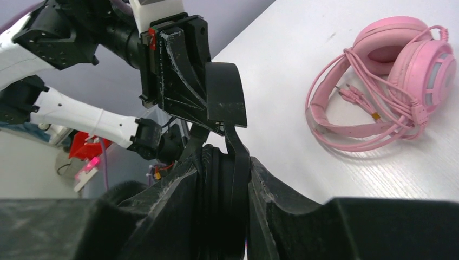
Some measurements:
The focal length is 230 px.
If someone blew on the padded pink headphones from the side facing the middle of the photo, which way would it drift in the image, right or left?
right
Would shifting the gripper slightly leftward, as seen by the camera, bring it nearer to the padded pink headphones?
no
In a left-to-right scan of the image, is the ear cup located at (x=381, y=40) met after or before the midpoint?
after
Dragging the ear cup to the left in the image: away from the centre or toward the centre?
toward the centre
